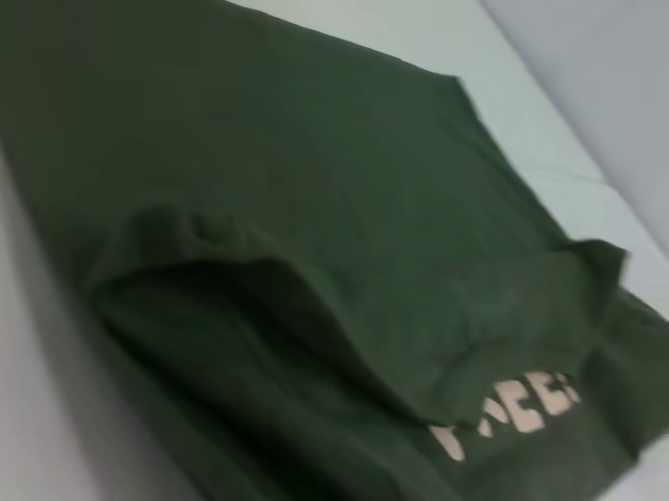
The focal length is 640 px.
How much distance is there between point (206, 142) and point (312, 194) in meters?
0.072

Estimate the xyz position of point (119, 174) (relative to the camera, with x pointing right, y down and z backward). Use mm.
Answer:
(-95, -36, -292)

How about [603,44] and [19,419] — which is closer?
[19,419]

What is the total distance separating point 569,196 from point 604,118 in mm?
226

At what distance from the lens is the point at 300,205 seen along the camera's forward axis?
1.216ft

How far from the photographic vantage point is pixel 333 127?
453 mm

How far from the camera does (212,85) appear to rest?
0.388 m

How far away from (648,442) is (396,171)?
264mm

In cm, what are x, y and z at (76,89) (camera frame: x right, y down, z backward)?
(-12.1, -8.0, -31.1)

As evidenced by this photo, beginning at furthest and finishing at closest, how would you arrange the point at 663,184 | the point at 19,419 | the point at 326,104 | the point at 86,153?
the point at 663,184
the point at 326,104
the point at 86,153
the point at 19,419

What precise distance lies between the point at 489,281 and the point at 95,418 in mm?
300

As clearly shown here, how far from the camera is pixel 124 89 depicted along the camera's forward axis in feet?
1.094

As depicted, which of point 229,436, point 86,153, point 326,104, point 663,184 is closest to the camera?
point 229,436

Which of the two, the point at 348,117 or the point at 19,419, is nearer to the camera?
the point at 19,419

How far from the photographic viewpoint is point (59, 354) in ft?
0.749

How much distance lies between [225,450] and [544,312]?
0.303 m

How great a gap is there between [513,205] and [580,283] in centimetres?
9.1

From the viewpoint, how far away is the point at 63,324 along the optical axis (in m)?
0.236

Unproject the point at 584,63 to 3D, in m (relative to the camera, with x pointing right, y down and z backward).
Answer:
(0.354, -0.264, -0.885)

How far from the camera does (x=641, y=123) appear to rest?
83.6 centimetres

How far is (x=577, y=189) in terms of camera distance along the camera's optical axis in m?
0.747

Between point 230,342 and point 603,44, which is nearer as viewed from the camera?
point 230,342

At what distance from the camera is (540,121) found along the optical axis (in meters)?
0.819
